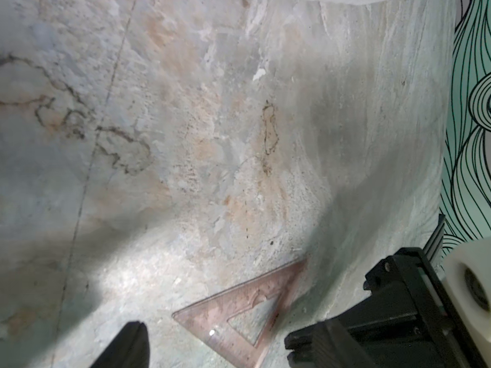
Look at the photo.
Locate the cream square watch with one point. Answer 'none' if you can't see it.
none
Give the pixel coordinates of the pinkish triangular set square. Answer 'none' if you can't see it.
218,337
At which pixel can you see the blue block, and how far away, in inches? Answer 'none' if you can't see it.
none
